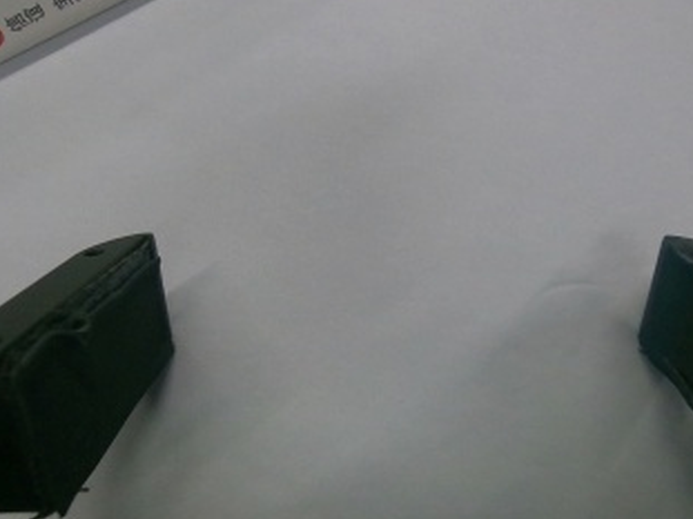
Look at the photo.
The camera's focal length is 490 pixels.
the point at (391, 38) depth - 13.0 cm
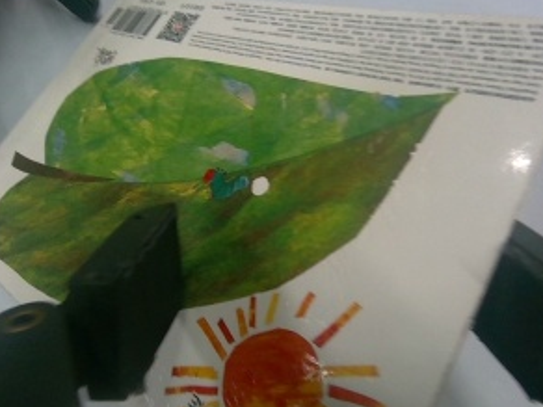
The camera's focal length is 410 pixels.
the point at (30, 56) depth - 20.0 cm
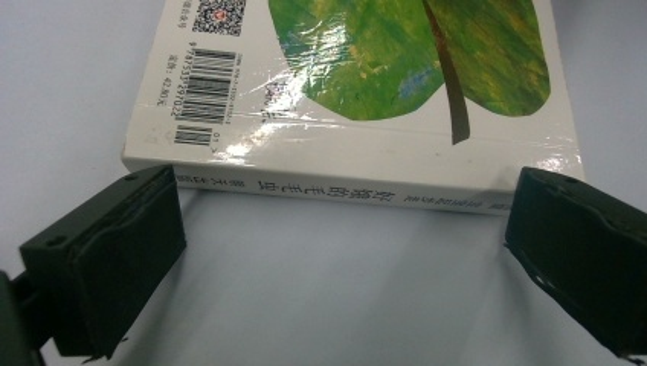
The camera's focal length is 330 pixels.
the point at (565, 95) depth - 10.6 cm
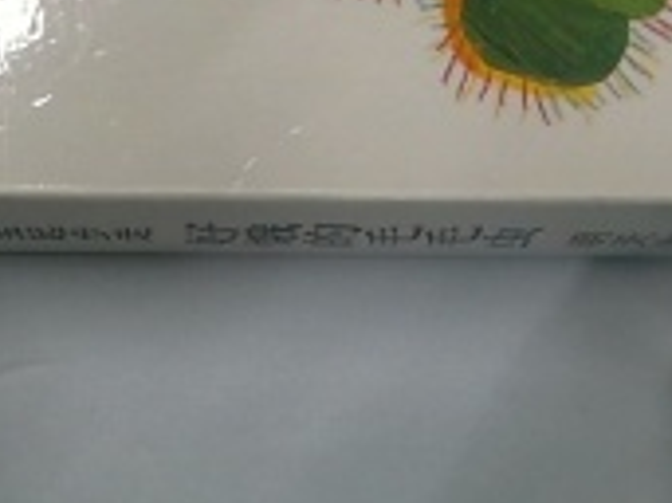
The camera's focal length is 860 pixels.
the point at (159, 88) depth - 9.0 cm
